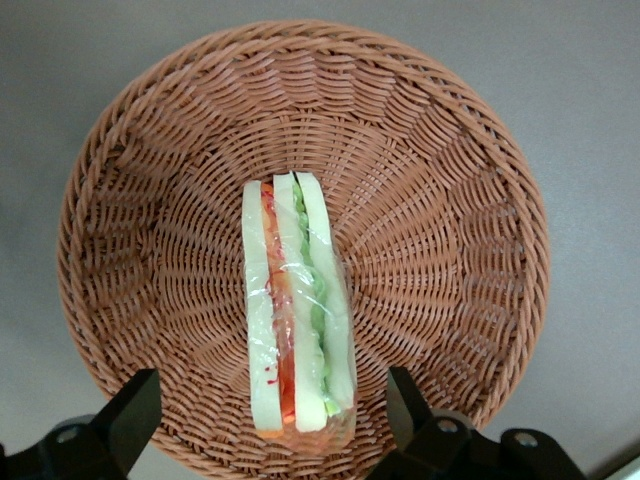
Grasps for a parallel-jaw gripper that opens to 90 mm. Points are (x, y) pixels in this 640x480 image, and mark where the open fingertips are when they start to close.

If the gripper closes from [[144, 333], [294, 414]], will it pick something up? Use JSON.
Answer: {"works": false, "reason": "finger_hits_object"}

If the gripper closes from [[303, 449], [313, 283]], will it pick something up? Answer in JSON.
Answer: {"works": false, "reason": "slips"}

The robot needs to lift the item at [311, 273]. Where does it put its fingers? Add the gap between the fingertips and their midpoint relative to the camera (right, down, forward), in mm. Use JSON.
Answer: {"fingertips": [[237, 379], [377, 339]], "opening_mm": 71, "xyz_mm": [-8, 55, 185]}

